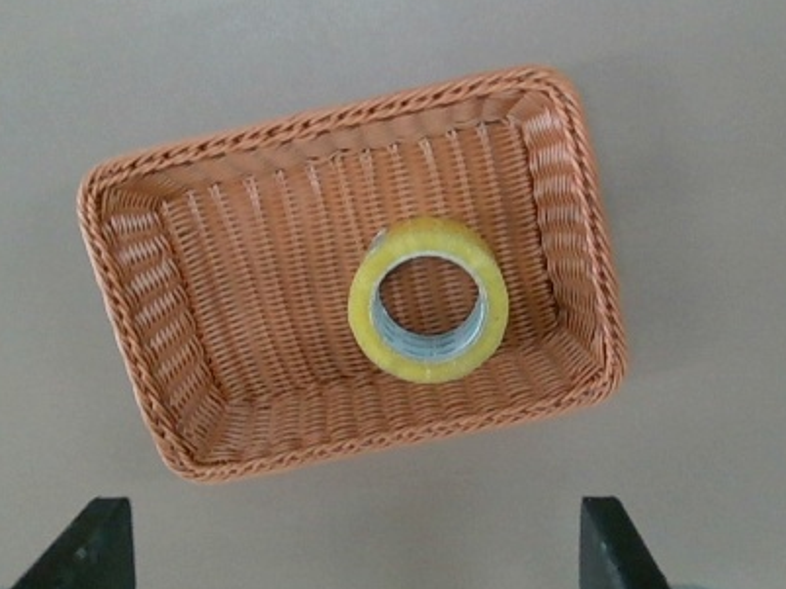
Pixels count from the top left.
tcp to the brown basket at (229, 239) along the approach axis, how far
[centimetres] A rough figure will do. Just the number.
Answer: 40
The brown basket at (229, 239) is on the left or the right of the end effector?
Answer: left
